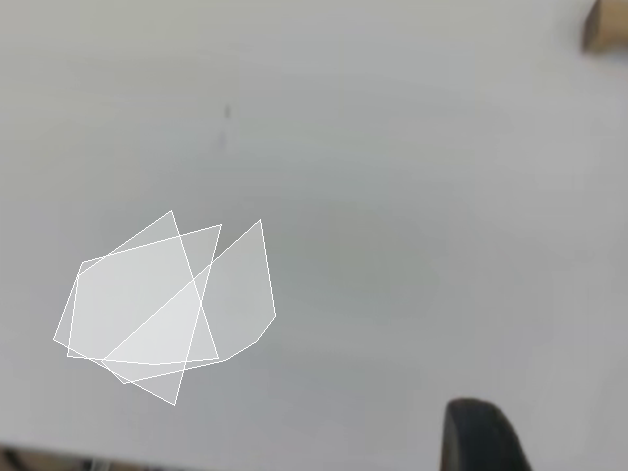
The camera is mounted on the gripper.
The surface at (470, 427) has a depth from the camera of 11 cm.
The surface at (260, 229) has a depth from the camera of 51 cm.
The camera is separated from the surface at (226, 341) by 48 cm.
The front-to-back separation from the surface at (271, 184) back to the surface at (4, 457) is 90 cm.
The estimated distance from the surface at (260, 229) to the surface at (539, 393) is 20 cm.
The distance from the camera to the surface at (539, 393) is 48 cm.
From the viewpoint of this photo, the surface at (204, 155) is 53 cm away.
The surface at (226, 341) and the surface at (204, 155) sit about 13 cm from each other.
